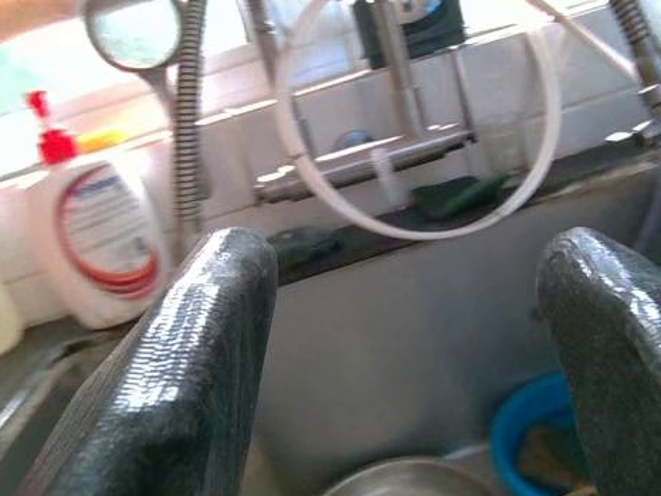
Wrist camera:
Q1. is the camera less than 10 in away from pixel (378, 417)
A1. no

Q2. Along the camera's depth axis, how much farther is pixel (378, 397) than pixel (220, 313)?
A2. 16.3 in

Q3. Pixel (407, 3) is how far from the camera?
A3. 17.9 in

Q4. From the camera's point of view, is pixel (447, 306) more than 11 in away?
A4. yes

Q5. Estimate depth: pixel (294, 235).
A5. 18.3 in

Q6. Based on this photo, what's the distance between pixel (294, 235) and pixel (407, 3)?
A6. 8.5 in

